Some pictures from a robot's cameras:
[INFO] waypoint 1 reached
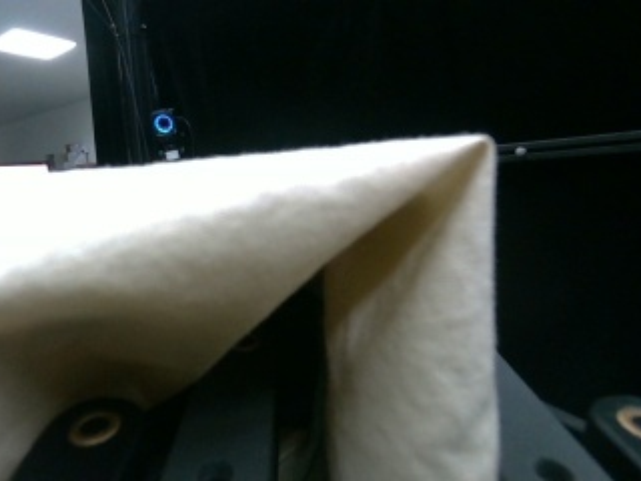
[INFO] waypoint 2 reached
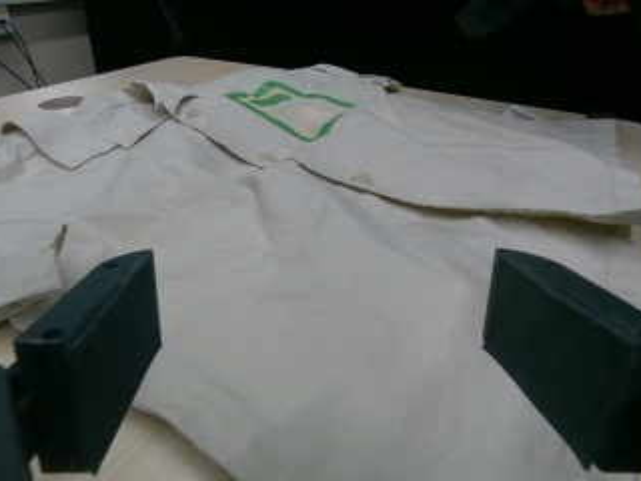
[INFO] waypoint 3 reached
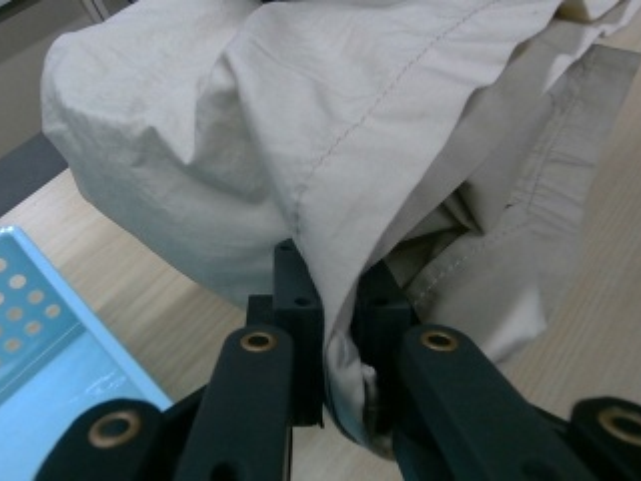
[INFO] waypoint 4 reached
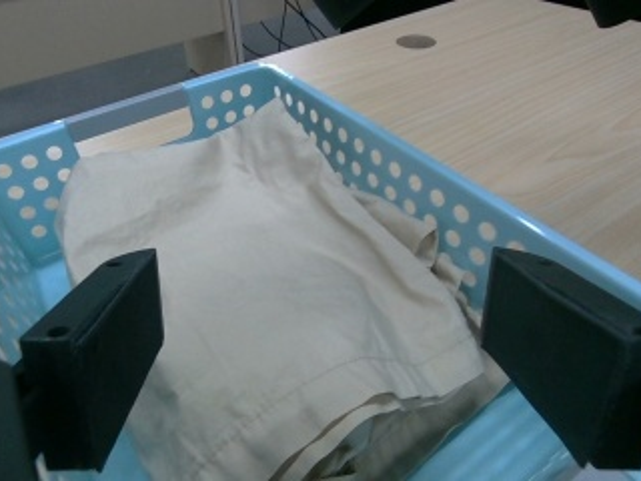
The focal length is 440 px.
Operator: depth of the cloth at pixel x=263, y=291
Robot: 200 millimetres
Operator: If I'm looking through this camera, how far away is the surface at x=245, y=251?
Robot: 227 millimetres
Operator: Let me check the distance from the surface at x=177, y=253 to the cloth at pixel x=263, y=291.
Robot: 50 millimetres
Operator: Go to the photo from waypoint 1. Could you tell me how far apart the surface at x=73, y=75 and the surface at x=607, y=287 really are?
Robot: 5706 millimetres
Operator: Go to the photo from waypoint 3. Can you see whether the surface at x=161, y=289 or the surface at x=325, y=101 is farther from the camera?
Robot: the surface at x=161, y=289
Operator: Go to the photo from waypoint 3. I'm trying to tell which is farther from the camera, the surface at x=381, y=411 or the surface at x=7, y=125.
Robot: the surface at x=7, y=125
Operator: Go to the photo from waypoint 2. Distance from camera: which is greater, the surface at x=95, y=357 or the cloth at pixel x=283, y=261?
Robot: the cloth at pixel x=283, y=261
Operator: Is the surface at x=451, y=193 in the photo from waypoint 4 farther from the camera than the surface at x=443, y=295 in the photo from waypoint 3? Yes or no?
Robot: yes
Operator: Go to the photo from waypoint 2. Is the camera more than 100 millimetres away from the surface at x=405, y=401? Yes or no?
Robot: yes
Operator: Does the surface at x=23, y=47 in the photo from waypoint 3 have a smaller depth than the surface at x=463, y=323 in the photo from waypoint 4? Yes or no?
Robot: no
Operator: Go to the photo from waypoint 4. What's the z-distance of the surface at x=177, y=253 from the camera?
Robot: 213 millimetres
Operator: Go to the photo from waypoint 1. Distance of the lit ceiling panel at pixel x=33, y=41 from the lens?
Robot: 4083 millimetres
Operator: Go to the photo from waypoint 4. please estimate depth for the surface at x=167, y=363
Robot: 165 millimetres
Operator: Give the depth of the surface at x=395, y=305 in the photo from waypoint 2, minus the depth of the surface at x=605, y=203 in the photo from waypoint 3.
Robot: -58 millimetres
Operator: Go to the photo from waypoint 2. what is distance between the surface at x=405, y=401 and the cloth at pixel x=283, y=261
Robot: 93 millimetres
